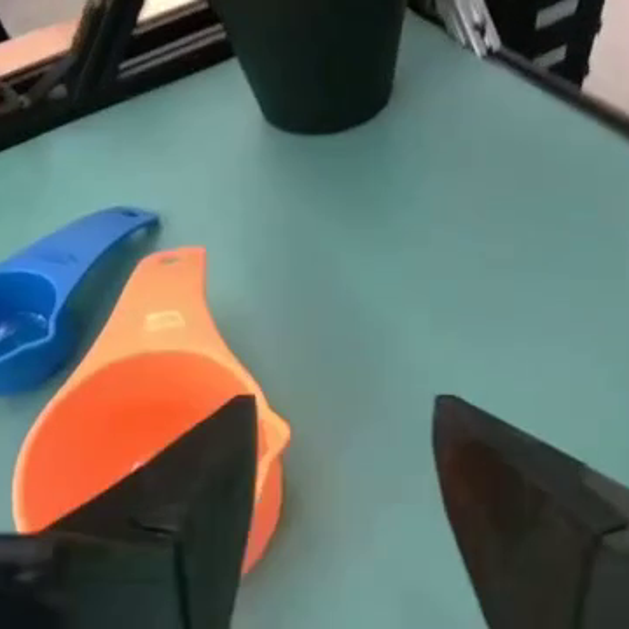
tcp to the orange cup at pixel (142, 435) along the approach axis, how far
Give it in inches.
3.1 inches
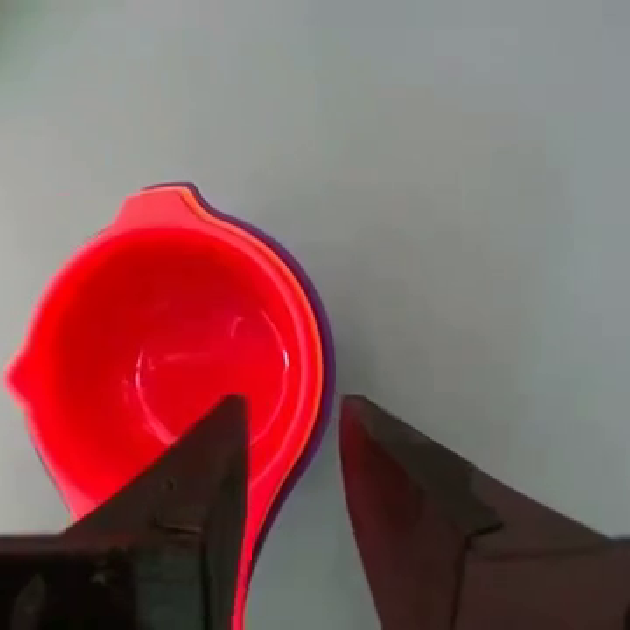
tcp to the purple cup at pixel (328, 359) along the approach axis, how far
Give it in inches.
1.1 inches
